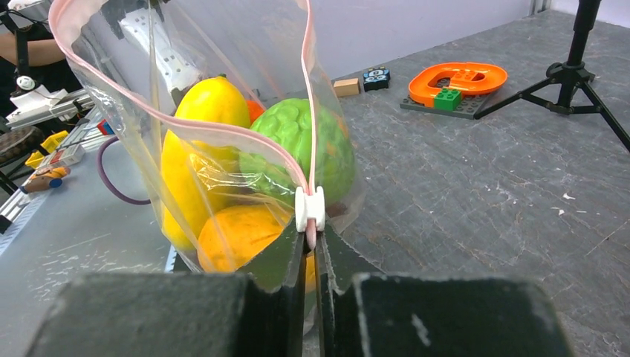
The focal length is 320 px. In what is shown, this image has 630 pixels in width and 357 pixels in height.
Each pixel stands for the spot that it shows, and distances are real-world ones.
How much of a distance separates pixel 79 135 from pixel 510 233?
1053 mm

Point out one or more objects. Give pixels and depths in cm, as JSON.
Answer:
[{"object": "white slider", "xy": [310, 209], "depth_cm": 11.0}]

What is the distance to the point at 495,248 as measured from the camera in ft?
1.058

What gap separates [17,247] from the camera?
55.4 cm

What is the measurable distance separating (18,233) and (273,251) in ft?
2.396

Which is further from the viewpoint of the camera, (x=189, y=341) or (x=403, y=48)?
(x=403, y=48)

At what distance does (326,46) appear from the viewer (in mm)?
772

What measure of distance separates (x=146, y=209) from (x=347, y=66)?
56.4 centimetres

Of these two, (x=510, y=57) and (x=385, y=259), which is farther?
(x=510, y=57)

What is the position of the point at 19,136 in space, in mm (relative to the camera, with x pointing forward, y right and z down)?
(1494, -1378, -202)

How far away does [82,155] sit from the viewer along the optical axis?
781 mm

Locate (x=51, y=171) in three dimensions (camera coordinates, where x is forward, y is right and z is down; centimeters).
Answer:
(69.6, -57.3, -1.8)

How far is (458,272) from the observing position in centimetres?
31.4

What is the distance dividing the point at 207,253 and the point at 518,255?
290 millimetres

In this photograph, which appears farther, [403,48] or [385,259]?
[403,48]

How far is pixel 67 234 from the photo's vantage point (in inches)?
21.36

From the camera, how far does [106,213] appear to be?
22.08 inches

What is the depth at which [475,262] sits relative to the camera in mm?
317
